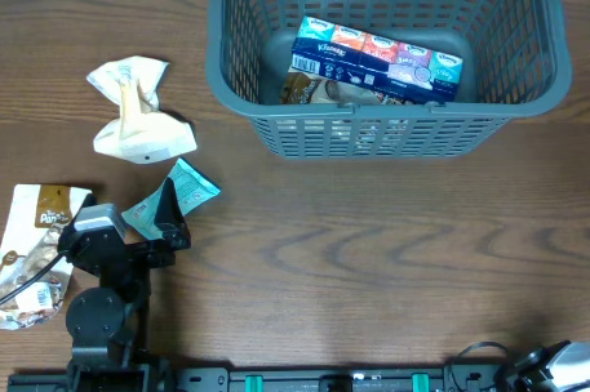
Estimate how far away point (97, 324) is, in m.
0.576
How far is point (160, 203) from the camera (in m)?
0.709
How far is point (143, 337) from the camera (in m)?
0.658
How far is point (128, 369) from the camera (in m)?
0.636
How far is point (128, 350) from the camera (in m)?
0.633
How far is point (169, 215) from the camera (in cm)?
69.0
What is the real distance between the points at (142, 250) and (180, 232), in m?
0.049
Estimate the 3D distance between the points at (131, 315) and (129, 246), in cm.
10.1
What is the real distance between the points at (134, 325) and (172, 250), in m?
0.127
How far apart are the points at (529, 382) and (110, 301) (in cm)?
49.4
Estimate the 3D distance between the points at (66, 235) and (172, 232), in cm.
12.3
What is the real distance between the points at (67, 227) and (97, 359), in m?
0.194
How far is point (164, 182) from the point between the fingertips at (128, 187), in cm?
5.2
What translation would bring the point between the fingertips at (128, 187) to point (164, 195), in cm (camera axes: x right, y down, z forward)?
5.4, 0.8, -3.1
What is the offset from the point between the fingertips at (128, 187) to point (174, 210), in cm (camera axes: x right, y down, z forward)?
6.1, 2.9, -1.0
